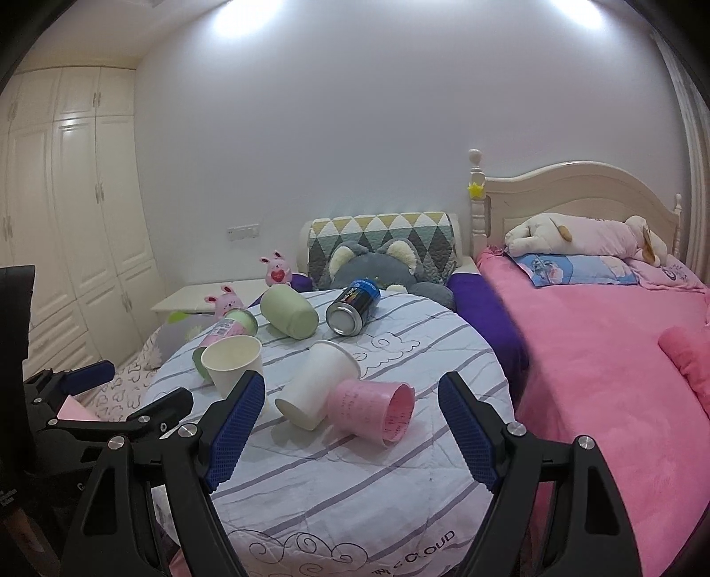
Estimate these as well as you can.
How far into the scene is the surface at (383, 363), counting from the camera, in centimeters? 37.3 centimeters.
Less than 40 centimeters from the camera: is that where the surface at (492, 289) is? No.
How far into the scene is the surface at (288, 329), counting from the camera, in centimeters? 44.2 centimeters.
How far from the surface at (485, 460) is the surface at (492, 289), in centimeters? 97.8 centimeters.
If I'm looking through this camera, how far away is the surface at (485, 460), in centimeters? 6.9 centimeters.
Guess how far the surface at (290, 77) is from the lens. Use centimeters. 101.8 centimeters.
